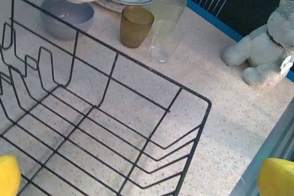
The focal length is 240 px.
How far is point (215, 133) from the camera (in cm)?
46.8
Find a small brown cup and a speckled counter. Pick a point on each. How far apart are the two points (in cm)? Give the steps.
Small brown cup: at (135, 26), depth ≈ 51.1 cm
Speckled counter: at (232, 113), depth ≈ 51.4 cm
Gap across the image ≈ 28.1 cm
Depth gap = 51.4 − 51.1 = 0.3 cm
Straight-line distance = √(gap across the image² + depth gap²) = √(28.1² + 0.3²) = 28.1 cm
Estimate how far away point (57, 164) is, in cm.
36.0
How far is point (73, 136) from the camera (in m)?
0.40
